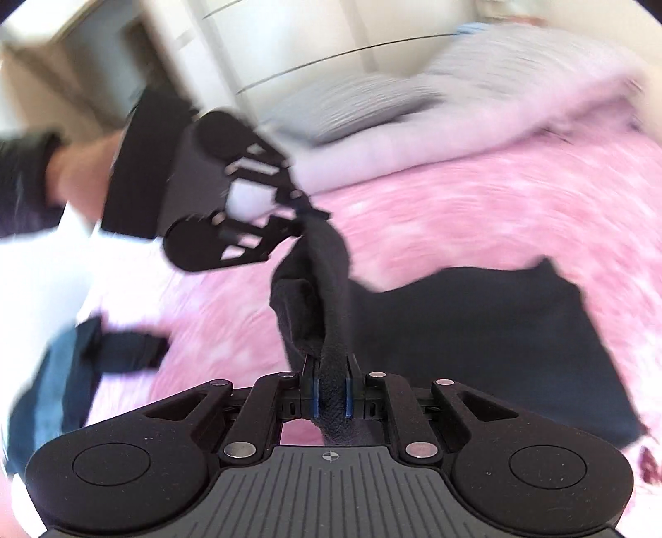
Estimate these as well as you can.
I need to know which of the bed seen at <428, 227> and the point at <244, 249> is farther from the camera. the bed seen at <428, 227>
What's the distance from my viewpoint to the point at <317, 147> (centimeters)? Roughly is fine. 64 cm
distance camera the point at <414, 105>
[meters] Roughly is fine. 0.63 m
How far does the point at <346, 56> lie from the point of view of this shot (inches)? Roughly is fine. 58 in
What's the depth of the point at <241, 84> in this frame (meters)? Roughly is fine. 1.57 m
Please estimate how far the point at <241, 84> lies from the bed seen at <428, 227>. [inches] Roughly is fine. 69 in
